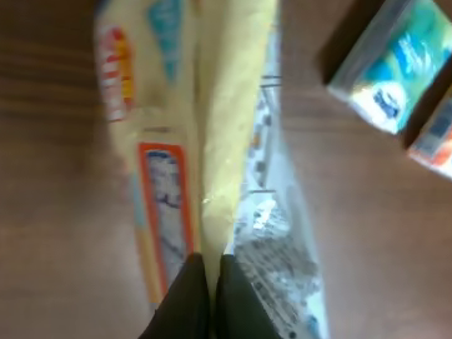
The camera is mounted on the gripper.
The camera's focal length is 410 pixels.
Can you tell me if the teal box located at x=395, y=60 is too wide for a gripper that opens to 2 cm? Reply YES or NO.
YES

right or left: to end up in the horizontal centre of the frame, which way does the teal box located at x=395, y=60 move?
left

